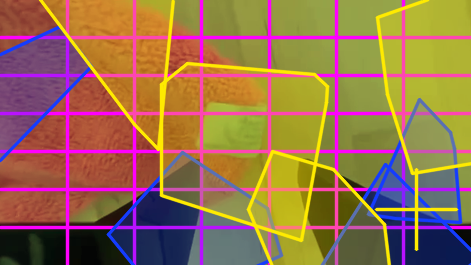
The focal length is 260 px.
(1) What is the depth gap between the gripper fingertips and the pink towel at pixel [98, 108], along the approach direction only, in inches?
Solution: 0.3
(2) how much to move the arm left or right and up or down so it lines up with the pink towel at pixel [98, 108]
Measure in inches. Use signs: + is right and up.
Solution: [-2.6, 1.0]
